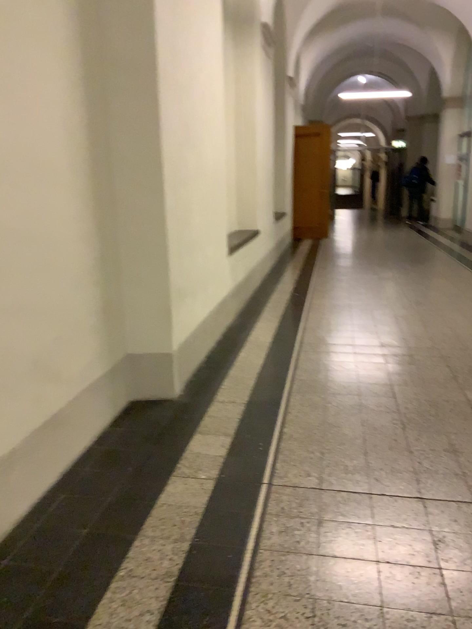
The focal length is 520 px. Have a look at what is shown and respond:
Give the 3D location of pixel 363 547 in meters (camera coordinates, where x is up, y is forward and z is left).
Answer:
(-0.84, 1.81, -0.45)

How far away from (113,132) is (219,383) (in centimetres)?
164

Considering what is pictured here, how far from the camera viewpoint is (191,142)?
11.2 feet

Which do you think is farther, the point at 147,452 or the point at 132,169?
the point at 132,169

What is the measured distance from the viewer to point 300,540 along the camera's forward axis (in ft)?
6.14

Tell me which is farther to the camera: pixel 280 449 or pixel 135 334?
pixel 135 334

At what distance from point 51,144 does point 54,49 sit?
0.41 metres

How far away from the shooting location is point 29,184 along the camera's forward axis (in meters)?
2.02

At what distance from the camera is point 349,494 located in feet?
7.01

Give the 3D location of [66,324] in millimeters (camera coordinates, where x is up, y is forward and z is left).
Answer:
(-75, 2348, 759)

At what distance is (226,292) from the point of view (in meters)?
4.46

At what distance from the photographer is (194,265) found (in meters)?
3.54

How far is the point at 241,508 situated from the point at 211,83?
279 centimetres

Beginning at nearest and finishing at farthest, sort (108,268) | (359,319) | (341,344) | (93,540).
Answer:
(93,540), (108,268), (341,344), (359,319)

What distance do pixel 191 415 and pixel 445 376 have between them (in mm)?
1766

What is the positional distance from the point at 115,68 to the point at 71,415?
69.9 inches

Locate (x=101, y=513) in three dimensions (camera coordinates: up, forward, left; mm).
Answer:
(-806, 2039, 525)

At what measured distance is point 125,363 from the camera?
3.01 m

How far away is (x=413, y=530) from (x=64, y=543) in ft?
4.16

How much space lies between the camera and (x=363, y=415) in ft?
9.37

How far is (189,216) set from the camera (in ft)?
11.2

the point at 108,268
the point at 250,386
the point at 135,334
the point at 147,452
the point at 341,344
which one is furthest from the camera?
the point at 341,344

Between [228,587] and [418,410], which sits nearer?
[228,587]
